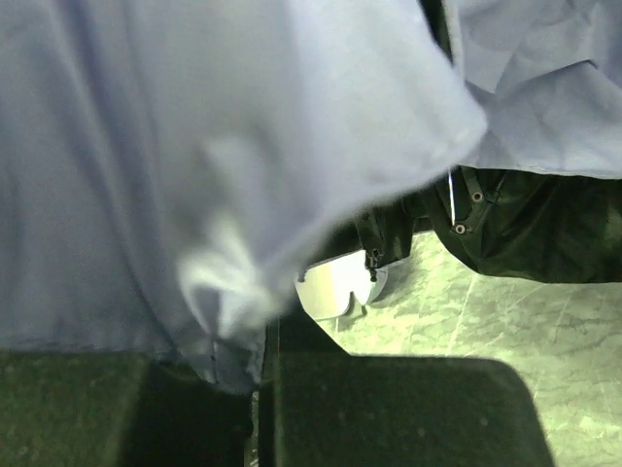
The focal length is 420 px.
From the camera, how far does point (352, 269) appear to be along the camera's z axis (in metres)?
0.483

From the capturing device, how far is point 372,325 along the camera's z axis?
1.479ft

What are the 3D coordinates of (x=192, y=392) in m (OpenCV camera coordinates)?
(-0.012, 0.017, 0.043)

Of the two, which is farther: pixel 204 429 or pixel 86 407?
pixel 204 429

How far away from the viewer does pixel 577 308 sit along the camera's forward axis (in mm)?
338

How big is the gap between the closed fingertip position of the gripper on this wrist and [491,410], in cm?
11.9

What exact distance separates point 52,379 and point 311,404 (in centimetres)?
2.1

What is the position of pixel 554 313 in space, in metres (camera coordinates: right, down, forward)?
(0.193, 0.064, 0.347)

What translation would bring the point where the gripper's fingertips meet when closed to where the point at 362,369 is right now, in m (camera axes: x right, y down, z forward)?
(0.020, -0.007, -0.114)

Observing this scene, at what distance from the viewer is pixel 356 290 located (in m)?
0.474

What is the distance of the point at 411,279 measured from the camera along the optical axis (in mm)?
439

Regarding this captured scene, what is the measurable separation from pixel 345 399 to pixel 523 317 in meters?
0.375

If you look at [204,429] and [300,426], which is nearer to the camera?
[300,426]

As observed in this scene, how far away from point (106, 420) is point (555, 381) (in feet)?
1.226

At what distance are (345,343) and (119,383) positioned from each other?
0.448 m

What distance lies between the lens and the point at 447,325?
39.9cm

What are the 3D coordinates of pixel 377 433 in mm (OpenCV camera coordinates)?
(5, 15, 31)

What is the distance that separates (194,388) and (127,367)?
11 mm

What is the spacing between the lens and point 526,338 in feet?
1.160

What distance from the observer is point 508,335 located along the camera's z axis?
363 millimetres

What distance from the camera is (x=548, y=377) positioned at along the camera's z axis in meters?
0.335
